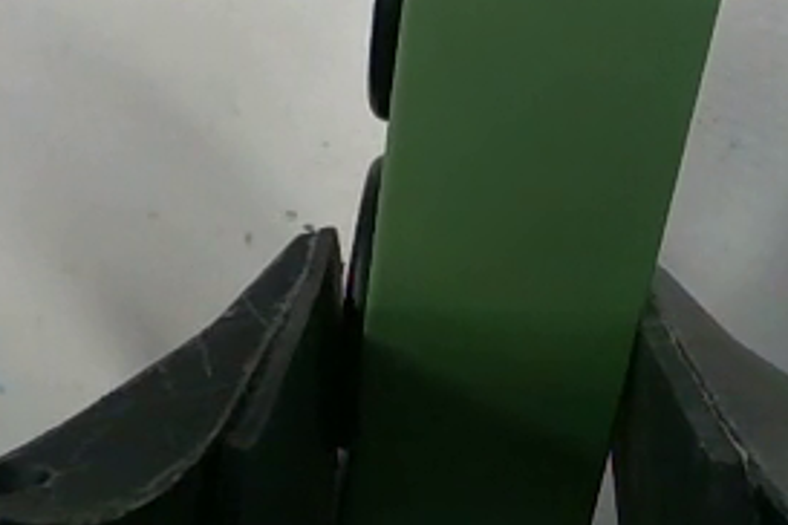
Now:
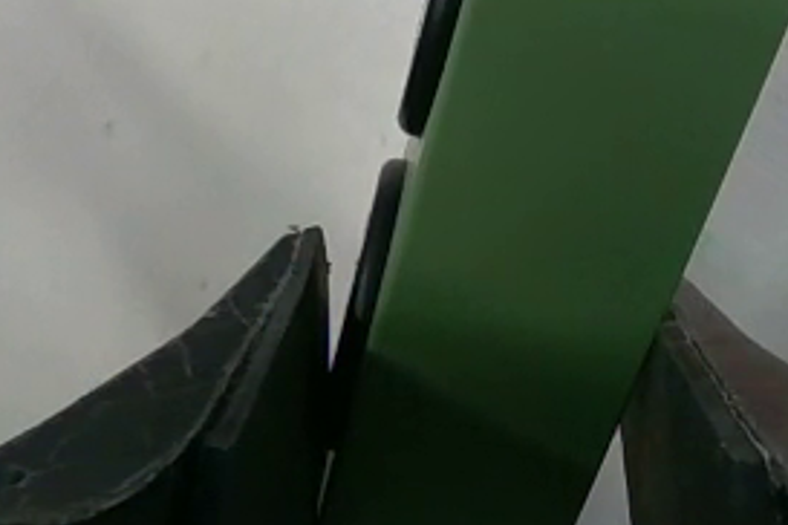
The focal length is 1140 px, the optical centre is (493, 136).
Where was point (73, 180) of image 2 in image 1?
out of view
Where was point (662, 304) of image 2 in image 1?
on the gripper
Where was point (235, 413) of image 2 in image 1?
on the gripper
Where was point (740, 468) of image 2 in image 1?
on the gripper
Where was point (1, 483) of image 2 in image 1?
on the gripper
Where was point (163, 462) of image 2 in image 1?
on the gripper
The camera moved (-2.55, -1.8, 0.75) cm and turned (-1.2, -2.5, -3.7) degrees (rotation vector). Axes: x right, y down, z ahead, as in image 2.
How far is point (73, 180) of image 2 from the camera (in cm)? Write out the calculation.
In image 1: out of view, so can't triangulate
Estimated depth: about 36.1 cm
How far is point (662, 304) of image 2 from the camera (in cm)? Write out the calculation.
In image 1: it moves with the camera, so can't triangulate
Estimated depth: about 11.1 cm
